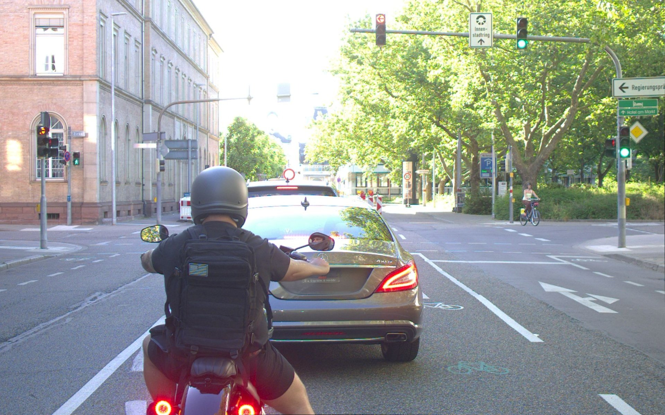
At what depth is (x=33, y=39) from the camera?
4832cm

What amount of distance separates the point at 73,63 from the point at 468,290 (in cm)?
3411

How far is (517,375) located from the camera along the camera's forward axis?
9778 millimetres

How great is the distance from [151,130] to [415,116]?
21141 millimetres

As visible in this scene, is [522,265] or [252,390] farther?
[522,265]

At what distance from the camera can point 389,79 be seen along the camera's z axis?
78090mm

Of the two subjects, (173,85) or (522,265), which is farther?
(173,85)

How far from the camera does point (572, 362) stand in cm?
1041

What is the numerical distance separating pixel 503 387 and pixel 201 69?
71805 millimetres

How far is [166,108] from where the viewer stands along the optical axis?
207 ft

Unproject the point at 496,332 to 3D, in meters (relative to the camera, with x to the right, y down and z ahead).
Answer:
(1.76, 1.36, 12.54)

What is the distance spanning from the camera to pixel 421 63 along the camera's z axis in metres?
69.7

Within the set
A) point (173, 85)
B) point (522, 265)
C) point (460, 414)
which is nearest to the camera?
point (460, 414)

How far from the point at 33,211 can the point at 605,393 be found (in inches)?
1649

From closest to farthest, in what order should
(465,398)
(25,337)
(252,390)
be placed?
(252,390) → (465,398) → (25,337)

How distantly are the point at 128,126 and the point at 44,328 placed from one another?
135ft

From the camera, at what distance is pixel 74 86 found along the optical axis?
48.4 meters

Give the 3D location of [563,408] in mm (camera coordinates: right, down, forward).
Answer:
(1654, 1446, 8415)

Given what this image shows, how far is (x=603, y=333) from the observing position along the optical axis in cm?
1269

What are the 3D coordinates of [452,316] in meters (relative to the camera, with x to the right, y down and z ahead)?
(1.45, 1.33, 14.09)

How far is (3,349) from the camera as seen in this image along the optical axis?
1157 centimetres

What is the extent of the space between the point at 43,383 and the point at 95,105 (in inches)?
1572

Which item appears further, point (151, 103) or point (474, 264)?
point (151, 103)
